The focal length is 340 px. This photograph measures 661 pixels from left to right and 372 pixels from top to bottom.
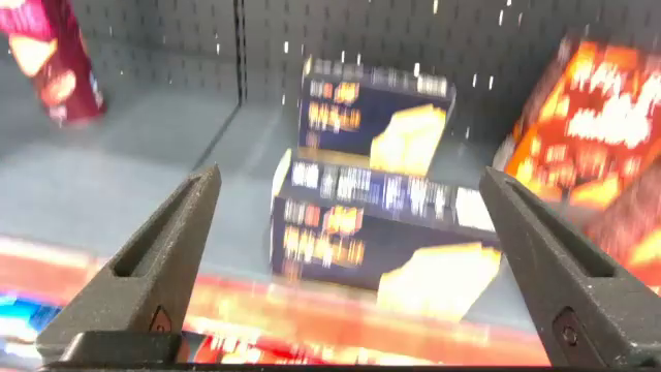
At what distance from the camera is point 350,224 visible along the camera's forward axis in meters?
0.216

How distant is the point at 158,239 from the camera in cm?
8.8

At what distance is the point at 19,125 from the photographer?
0.380m

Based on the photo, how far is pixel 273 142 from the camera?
16.13 inches

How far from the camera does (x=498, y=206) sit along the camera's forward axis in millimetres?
110

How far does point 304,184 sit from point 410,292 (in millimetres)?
118

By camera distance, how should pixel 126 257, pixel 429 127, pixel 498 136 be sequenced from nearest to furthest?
pixel 126 257
pixel 429 127
pixel 498 136

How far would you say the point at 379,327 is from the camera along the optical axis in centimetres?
26.1

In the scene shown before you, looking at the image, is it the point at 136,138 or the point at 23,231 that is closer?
the point at 23,231

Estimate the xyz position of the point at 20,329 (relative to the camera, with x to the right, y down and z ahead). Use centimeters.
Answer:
(-45.3, 21.2, 49.5)

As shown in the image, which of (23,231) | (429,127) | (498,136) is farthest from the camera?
(498,136)

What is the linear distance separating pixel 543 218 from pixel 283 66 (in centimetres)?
41.3

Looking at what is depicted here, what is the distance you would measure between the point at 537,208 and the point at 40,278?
0.347 m

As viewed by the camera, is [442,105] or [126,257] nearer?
[126,257]

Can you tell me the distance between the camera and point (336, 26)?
412 millimetres

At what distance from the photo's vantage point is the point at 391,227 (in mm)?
213

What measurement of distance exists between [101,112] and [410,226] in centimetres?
39.8

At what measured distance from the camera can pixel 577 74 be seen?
1.008 feet

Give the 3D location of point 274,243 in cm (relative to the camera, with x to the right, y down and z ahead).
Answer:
(-3.8, 4.1, 24.0)

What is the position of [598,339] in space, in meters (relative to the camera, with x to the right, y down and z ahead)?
(0.055, 0.031, 0.068)

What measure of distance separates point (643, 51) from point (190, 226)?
0.503m

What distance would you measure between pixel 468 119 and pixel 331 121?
20.9cm
